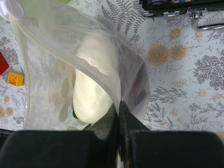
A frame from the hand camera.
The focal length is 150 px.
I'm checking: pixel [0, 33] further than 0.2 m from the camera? Yes.
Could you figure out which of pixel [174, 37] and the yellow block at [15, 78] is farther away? The yellow block at [15, 78].
